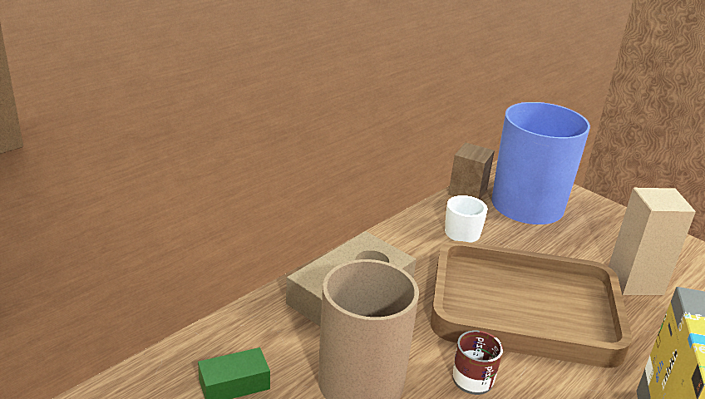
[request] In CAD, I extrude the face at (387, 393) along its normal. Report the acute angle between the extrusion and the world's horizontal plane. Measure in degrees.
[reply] 1°.
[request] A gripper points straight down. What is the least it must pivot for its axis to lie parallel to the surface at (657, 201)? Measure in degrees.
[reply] 90°.
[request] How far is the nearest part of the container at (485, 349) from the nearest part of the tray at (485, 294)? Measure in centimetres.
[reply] 2 cm.
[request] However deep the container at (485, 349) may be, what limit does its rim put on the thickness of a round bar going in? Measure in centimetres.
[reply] 3 cm.
